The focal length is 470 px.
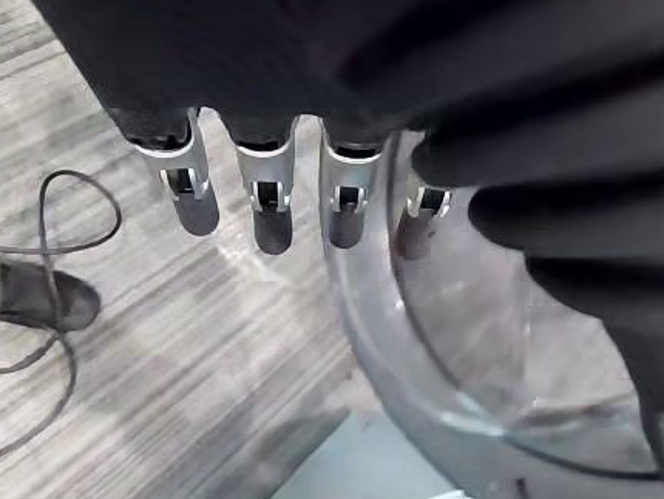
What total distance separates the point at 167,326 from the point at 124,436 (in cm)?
14.2

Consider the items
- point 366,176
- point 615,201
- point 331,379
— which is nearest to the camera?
point 615,201

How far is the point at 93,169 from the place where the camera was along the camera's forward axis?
1.973 ft

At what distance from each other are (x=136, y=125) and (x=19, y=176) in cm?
54.7

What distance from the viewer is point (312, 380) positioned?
0.70 meters

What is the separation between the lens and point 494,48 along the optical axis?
2.33 inches

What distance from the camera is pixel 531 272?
0.10 m

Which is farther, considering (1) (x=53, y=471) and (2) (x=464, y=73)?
(1) (x=53, y=471)

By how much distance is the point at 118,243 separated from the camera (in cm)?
60.3

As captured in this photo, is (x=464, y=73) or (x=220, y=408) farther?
(x=220, y=408)

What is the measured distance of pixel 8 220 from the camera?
55.7cm

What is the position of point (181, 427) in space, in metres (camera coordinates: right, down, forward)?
(-0.197, 0.233, 0.608)

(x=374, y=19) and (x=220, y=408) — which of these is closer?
(x=374, y=19)

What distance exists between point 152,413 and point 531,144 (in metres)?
0.63

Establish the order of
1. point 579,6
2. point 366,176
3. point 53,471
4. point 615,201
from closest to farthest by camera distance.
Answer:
point 579,6, point 615,201, point 366,176, point 53,471

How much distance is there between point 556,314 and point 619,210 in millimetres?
200

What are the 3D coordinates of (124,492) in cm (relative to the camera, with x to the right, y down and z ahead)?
(-25.5, 29.8, 56.9)

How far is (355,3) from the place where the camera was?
0.07 m

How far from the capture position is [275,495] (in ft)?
1.82

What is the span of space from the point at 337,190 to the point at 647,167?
0.374ft

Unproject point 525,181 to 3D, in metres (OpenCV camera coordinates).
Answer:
(0.034, -0.012, 0.081)

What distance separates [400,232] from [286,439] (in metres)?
0.54

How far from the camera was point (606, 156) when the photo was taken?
0.218 feet
